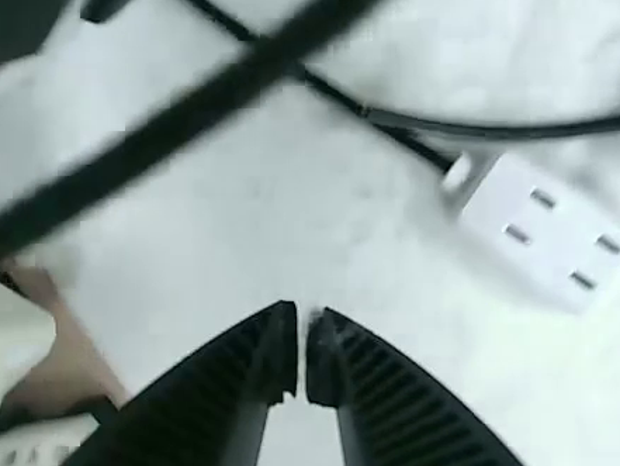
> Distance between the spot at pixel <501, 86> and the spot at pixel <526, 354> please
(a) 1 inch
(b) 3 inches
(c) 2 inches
b
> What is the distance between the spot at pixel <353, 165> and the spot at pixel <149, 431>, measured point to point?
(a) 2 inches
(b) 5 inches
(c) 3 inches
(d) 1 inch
b
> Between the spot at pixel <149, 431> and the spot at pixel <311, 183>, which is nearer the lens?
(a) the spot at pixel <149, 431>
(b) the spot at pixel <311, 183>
a
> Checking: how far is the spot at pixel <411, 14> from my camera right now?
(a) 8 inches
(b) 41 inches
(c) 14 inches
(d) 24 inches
a
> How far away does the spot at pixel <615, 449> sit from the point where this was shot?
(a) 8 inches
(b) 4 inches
a
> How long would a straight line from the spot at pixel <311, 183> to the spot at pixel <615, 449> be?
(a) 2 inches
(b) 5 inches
b
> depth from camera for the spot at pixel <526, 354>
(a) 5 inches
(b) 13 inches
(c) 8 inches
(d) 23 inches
c
